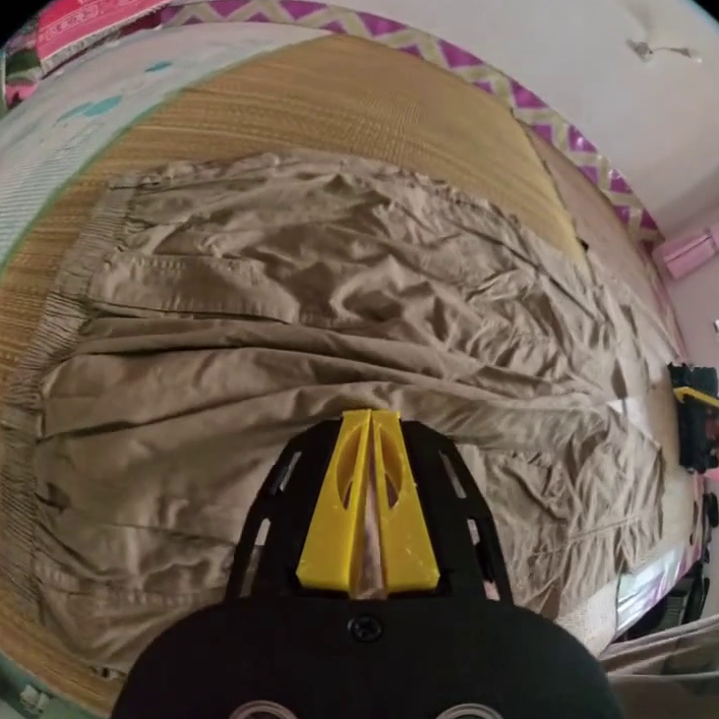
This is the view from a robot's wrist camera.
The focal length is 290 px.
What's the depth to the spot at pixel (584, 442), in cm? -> 37.3
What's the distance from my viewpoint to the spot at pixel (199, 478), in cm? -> 20.9
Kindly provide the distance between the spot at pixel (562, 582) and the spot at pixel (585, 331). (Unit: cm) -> 48.1
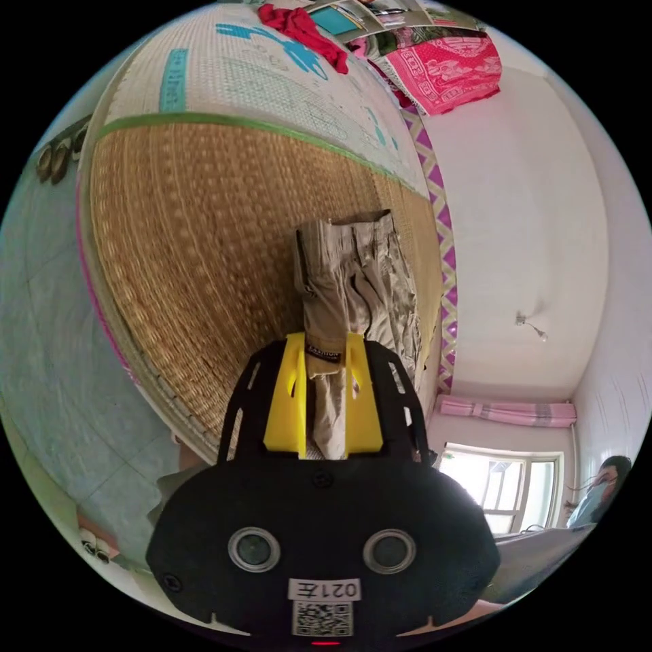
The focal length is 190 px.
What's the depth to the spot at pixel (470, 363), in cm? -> 212.9
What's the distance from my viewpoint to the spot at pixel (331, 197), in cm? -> 26.6
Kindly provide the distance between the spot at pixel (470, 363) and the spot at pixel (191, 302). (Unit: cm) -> 285.4
